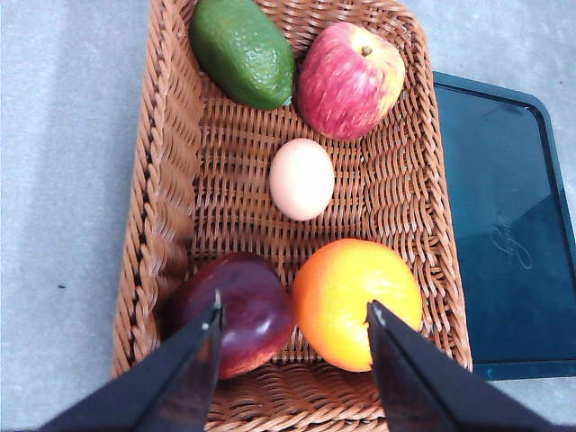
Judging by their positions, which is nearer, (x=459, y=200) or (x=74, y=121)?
(x=74, y=121)

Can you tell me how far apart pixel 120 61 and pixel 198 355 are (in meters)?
0.266

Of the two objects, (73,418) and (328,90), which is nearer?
(73,418)

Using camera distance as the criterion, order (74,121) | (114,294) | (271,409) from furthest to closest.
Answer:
(74,121) → (114,294) → (271,409)

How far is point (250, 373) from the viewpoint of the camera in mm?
250

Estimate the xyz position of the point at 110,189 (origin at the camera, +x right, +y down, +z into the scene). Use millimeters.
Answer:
(-123, -17, 268)

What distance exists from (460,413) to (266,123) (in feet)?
0.868

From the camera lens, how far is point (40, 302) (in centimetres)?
23.6

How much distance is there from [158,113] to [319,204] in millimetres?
110

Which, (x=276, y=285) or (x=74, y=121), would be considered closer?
(x=276, y=285)

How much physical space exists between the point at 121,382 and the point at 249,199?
21.0cm

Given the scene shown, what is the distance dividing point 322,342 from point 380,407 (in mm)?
44

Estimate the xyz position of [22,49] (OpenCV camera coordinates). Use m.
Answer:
(-0.187, -0.112, 0.275)

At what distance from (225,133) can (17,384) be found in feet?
0.640

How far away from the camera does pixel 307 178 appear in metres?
0.262

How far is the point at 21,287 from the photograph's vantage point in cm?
23.5

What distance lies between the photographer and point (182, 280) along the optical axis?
0.815 ft

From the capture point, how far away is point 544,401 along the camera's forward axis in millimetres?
333

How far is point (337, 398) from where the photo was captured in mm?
225

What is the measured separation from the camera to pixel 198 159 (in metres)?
0.281

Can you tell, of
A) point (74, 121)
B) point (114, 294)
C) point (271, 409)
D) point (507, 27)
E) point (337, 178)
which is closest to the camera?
point (271, 409)

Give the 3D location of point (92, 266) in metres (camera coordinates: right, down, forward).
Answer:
(-0.126, 0.031, 0.251)

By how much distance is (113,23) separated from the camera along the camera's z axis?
0.302m
